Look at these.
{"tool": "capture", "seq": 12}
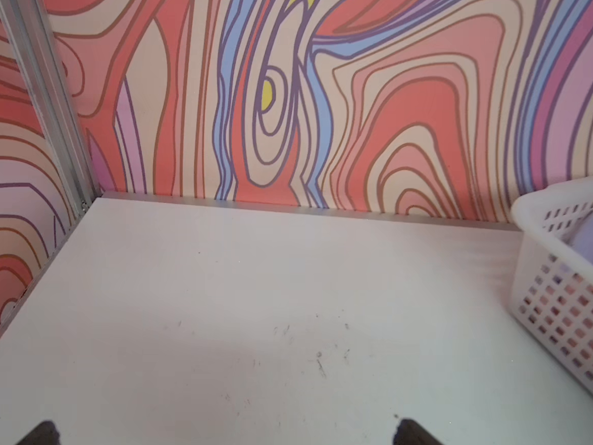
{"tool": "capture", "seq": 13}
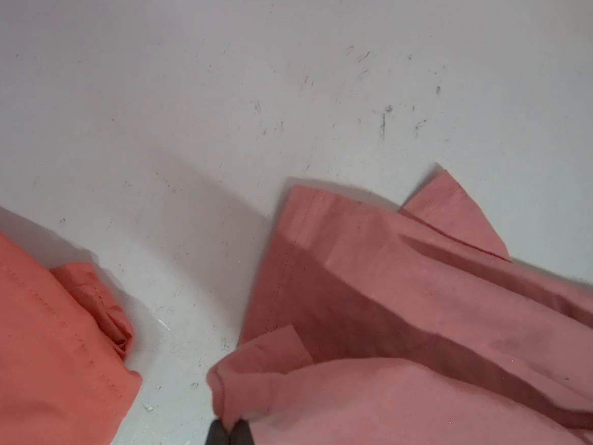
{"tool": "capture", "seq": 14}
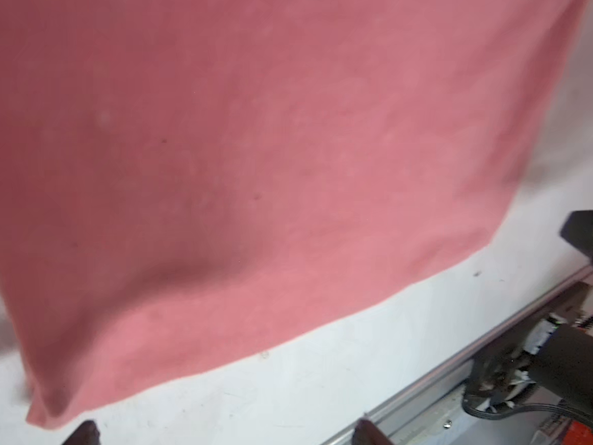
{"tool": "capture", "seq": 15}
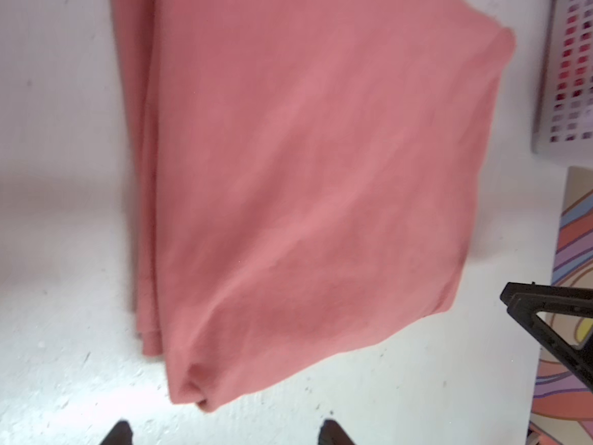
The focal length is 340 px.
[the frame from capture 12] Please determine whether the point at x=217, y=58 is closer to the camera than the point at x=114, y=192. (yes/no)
yes

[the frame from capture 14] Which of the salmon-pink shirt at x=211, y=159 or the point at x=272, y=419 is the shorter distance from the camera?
The salmon-pink shirt at x=211, y=159 sits closer.

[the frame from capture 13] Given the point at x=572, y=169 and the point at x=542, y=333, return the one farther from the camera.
It would be the point at x=572, y=169.

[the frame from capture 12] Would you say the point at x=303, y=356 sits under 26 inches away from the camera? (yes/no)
yes

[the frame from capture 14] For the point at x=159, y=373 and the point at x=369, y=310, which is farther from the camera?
It would be the point at x=369, y=310.

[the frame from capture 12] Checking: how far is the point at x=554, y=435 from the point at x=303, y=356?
My estimate is 7.5 inches.

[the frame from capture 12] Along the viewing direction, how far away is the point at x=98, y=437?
The point at x=98, y=437 sits about 9.1 inches away.

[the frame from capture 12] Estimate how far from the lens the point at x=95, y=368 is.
10.7 inches.

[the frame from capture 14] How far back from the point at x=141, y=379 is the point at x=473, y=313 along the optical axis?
7.3 inches farther.

